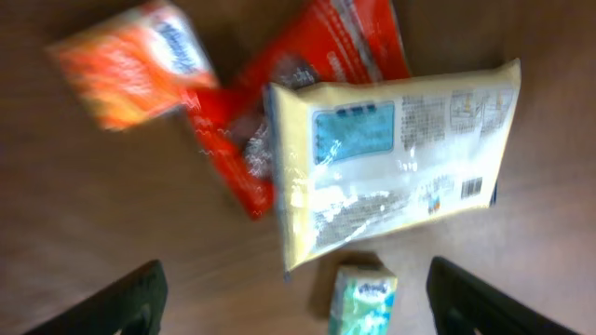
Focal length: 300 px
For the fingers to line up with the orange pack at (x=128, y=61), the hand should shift 104 millimetres to the left.
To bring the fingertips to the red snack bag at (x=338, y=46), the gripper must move 27 millimetres to the right, 57 millimetres up and 146 millimetres forward.
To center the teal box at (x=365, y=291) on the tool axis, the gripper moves 61 millimetres to the right and 149 millimetres down.
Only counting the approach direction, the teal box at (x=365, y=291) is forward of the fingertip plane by 126 millimetres.
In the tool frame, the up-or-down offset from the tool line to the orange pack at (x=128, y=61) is 50 millimetres up.
